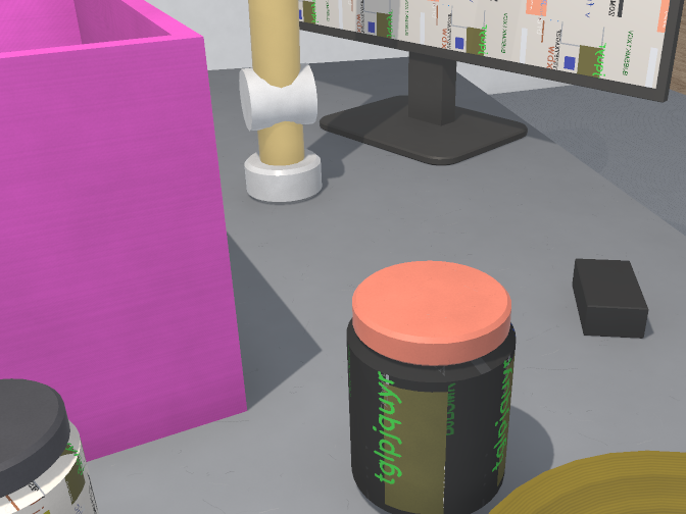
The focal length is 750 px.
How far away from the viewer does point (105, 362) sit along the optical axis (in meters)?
0.40

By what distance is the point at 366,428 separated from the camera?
1.172 ft

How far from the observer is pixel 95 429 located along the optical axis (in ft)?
1.36

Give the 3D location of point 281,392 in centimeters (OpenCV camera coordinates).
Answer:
(-3.8, 8.4, 46.9)

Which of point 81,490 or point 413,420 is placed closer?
point 81,490

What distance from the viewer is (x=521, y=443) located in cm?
41.9

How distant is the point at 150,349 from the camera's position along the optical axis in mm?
409

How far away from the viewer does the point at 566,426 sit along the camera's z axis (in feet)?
1.41

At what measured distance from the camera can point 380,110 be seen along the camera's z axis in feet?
3.18

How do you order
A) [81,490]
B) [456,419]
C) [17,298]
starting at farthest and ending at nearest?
[17,298] > [456,419] > [81,490]

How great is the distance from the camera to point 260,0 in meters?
0.65

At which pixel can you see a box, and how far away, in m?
[608,299], 0.507 m

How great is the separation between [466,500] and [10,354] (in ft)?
0.77

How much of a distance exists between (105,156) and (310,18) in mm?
707

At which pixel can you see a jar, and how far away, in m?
(430, 387), 0.327 m

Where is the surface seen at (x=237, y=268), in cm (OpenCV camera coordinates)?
(-8.6, 1.0, 61.7)

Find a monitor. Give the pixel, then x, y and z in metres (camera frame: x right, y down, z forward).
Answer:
(496, 40), at (0.163, -0.230, 0.791)

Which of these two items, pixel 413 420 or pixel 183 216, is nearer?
pixel 413 420

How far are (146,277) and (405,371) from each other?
14.8 centimetres

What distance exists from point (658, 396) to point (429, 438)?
0.620ft
